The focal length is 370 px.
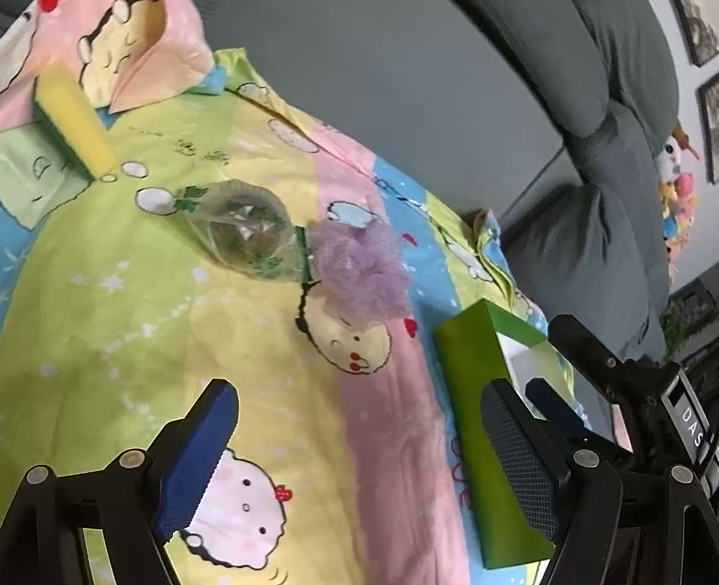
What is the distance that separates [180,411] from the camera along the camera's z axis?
189 millimetres

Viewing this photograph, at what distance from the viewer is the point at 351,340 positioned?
324mm

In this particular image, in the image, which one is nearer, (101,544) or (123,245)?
(101,544)

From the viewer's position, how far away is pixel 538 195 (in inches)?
30.85

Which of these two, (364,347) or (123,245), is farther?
(364,347)

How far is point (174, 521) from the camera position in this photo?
0.063 m

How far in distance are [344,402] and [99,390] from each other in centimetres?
17.9

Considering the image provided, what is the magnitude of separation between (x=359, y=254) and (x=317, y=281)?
46 millimetres

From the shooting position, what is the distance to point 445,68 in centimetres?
52.8

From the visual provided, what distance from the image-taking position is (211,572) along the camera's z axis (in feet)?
0.469

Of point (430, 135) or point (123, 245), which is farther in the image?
point (430, 135)

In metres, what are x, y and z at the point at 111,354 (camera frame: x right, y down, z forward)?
(-0.142, 0.036, 0.175)

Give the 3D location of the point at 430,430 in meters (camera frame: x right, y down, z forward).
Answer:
(0.065, 0.126, 0.318)

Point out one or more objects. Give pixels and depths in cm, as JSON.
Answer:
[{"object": "yellow-green sponge", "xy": [74, 123], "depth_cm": 18.2}, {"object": "sheet", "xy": [257, 353], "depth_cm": 25.0}]

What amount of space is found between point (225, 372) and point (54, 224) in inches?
6.37

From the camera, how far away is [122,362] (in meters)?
0.177

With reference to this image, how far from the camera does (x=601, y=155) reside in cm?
67.8

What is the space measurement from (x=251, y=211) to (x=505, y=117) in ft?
1.930
